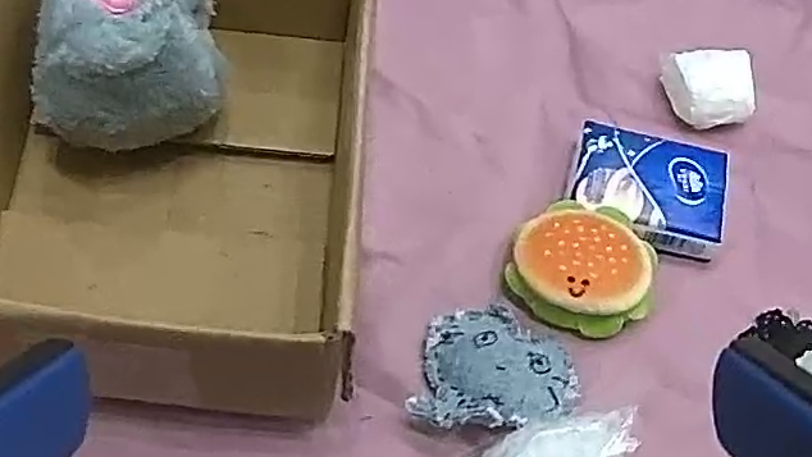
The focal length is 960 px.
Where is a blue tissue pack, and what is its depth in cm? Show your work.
Position in the image: (653, 183)
Endpoints: (570, 172), (723, 210)
Apparent span = √((723 - 570)² + (210 - 172)²) = 158 px
Physical span ≈ 7.3 cm
Depth = focal length · physical span / apparent span = 960 · 7.3 / 158 = 44.4 cm
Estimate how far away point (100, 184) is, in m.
0.401
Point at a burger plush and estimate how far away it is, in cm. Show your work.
Position in the image: (583, 266)
Endpoints: (510, 246), (653, 293)
Apparent span = √((653 - 510)² + (293 - 246)²) = 151 px
Physical span ≈ 6.3 cm
Depth = focal length · physical span / apparent span = 960 · 6.3 / 151 = 40.1 cm
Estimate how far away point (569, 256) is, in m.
0.389
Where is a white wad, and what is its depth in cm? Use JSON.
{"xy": [711, 83], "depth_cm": 46.0}
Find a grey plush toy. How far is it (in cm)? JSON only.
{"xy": [128, 68], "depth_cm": 34.1}
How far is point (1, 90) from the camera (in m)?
0.370
